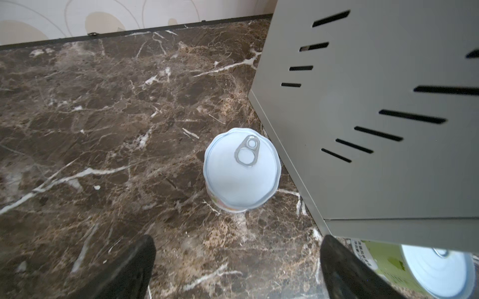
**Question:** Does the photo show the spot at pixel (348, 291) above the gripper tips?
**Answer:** No

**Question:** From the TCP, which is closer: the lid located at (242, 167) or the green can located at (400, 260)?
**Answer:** The lid

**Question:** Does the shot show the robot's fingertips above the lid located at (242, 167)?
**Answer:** No

